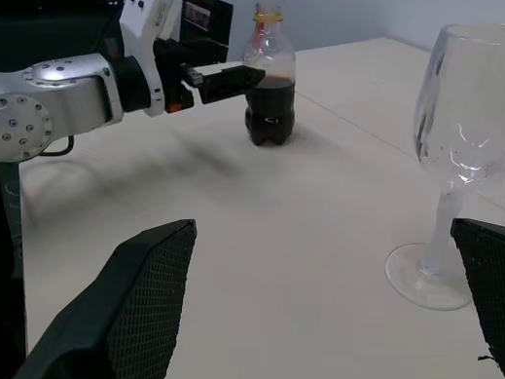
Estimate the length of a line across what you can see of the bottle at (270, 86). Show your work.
Physical size: about 14.4 cm
Opposite edges: (270, 4), (270, 141)
Size in pixels = 141 - 4 = 137 px
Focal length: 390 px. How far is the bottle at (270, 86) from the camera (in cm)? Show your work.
Distance from the camera = focal length * physical size / size in pixels = 390 * 14.4 / 137 = 41.0 cm
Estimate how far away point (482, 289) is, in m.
0.090
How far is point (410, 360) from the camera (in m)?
0.229
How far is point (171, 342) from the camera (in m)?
0.083
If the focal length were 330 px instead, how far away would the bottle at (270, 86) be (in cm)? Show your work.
Distance from the camera = focal length * physical size / size in pixels = 330 * 14.4 / 137 = 34.7 cm
